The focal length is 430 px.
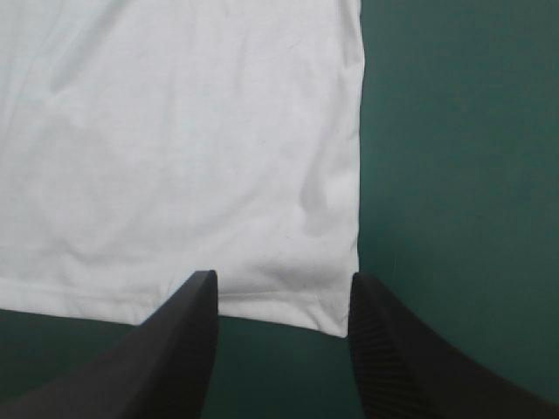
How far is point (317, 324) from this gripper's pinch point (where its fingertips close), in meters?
0.162

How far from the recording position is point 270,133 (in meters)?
0.286

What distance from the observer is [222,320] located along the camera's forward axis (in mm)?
289

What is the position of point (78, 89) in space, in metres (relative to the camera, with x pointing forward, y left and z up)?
(0.318, 0.146, 0.073)

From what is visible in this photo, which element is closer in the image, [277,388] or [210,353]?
[210,353]

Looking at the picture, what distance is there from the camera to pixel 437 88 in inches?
10.94

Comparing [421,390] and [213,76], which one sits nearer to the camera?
[421,390]

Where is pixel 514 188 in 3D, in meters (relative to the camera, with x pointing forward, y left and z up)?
(0.265, -0.143, 0.000)

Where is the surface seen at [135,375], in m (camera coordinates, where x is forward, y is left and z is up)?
(0.070, 0.023, -0.030)

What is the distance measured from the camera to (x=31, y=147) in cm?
31.6

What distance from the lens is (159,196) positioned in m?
0.297

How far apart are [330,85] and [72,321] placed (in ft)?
0.797

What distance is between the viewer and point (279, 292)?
277 mm

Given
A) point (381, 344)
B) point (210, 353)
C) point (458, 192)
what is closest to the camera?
point (381, 344)

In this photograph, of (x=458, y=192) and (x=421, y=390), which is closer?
(x=421, y=390)

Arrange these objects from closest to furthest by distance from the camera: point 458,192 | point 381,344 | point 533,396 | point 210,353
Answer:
point 533,396, point 381,344, point 210,353, point 458,192

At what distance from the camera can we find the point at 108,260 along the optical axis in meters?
0.300

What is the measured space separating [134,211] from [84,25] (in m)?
0.144

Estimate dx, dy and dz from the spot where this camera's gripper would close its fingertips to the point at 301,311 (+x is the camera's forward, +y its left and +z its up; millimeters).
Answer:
(153, -13, -46)

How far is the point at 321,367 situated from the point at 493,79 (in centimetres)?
21.1

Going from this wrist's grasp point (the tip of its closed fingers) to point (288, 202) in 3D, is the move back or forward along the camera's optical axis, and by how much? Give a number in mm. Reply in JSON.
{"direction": "forward", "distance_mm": 158}

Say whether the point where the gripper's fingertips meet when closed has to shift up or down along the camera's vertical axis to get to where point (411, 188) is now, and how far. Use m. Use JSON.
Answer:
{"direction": "up", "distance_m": 0.032}

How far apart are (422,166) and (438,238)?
0.047 m

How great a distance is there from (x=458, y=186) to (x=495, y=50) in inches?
3.50

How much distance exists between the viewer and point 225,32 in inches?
11.85

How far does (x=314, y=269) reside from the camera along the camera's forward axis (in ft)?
0.891

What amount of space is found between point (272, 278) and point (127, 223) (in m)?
0.108
